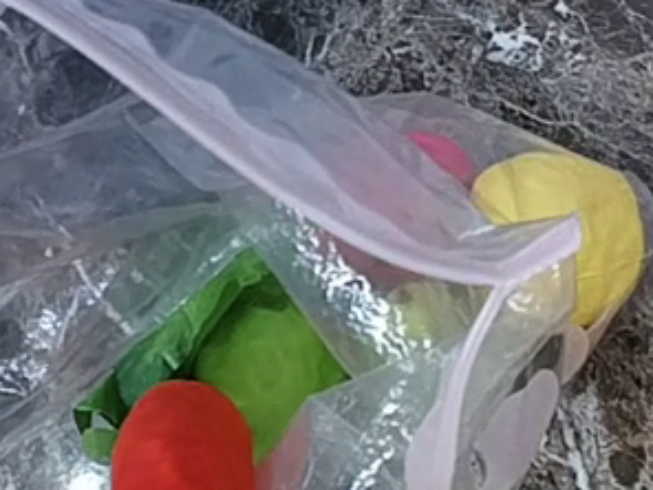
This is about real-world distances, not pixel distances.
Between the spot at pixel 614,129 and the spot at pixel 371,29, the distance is 15.0 centimeters.
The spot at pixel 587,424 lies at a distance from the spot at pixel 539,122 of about 14.8 centimeters.
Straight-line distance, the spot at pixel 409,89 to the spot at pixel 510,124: 6.1 centimeters.
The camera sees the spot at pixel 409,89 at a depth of 39.5 centimeters.
